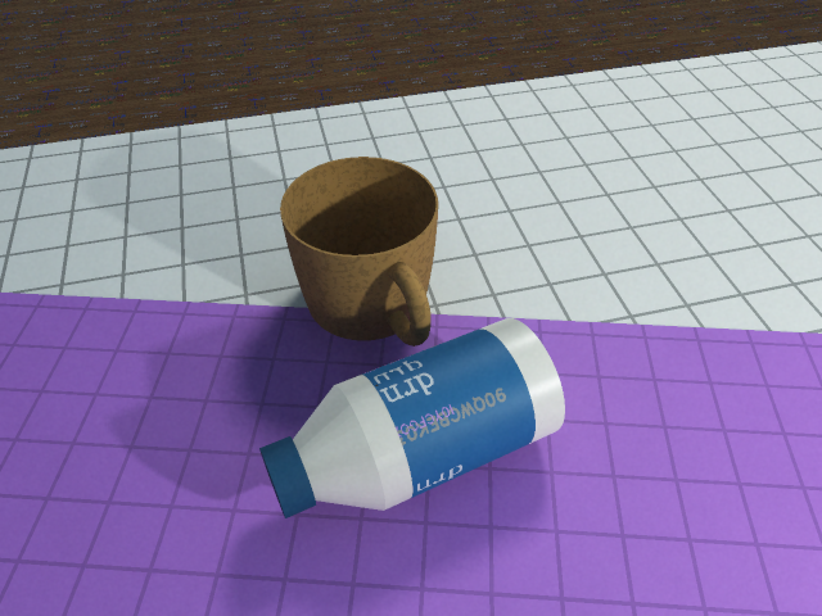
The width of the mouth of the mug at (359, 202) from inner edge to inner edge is 3.0 in.
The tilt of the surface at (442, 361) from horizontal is 14 deg.
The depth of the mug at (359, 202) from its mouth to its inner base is 2.5 in.
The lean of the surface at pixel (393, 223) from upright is 6 deg.
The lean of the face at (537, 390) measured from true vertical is 45 deg.
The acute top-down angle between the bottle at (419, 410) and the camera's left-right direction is 26 deg.
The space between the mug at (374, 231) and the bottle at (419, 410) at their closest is 0.4 in.
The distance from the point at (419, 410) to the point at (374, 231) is 6.1 in.
